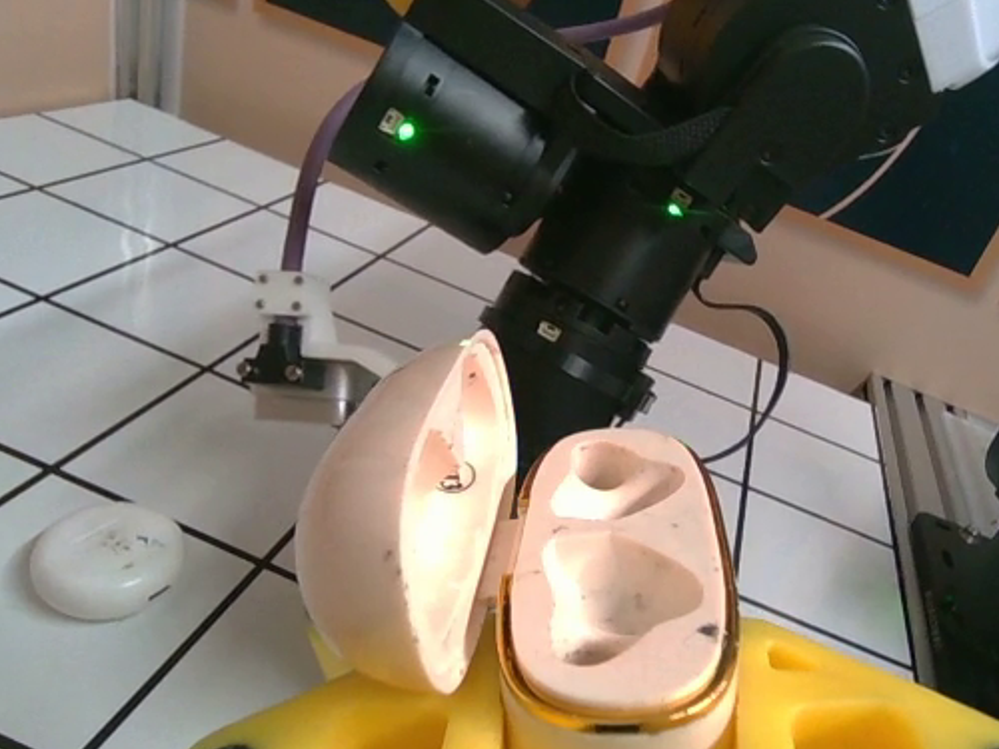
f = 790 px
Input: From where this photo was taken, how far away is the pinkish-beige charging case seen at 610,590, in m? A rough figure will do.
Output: Roughly 0.08 metres.
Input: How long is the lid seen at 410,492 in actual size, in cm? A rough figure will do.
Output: 3 centimetres.
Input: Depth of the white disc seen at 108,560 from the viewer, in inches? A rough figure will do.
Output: Depth: 11 inches.
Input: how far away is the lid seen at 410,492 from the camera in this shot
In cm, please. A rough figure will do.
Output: It's roughly 7 centimetres from the lens.
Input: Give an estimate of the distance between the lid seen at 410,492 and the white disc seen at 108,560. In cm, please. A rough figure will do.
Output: Approximately 27 centimetres.
